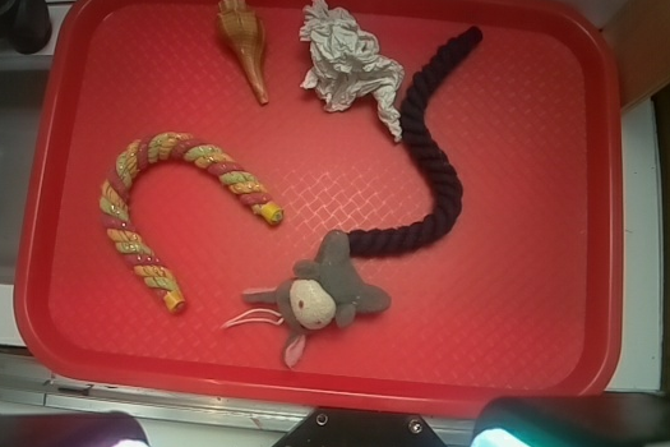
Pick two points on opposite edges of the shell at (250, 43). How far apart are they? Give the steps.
Physical size ≈ 2.1 cm
Edge pixels: (234, 53), (263, 36)
Size in the image = √((263 - 234)² + (53 - 36)²) = 34 px
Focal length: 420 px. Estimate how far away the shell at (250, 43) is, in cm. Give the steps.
Depth = focal length · physical size / size in the image = 420 · 2.1 / 34 = 25.9 cm
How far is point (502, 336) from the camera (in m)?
0.256
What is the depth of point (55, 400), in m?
0.263
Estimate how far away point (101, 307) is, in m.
0.262
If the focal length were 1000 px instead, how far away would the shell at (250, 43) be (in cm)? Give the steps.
Depth = focal length · physical size / size in the image = 1000 · 2.1 / 34 = 61.8 cm
